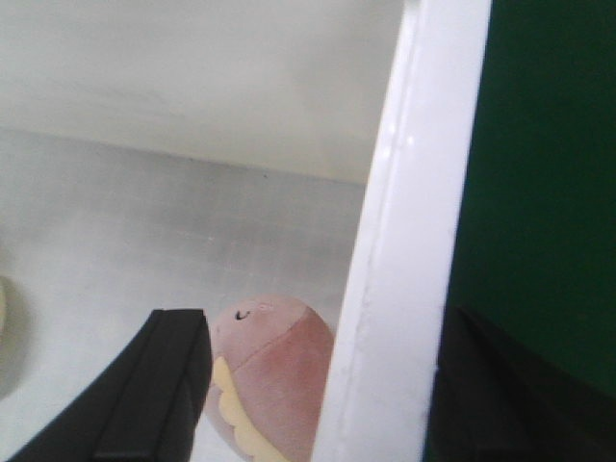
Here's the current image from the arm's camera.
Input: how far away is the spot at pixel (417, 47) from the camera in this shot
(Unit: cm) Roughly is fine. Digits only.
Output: 12
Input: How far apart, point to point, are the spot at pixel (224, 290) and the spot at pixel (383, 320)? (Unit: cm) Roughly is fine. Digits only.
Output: 24
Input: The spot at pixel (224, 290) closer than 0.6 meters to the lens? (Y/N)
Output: Y.
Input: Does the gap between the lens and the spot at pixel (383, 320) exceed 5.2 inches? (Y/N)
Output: N.
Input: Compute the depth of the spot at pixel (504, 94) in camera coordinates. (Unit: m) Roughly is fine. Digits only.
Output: 0.39
